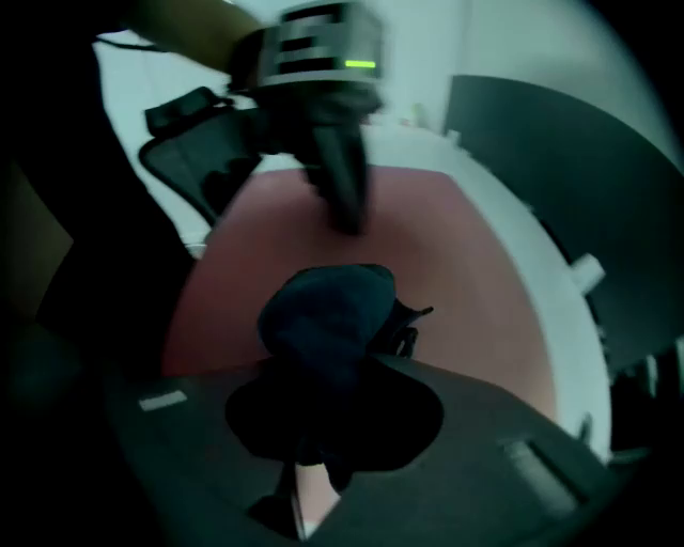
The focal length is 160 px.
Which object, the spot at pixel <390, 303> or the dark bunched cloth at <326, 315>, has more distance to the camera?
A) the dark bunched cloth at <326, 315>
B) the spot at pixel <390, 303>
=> B
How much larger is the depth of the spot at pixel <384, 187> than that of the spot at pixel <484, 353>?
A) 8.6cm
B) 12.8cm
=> B
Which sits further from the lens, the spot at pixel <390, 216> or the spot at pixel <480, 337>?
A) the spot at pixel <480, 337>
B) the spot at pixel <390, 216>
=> B
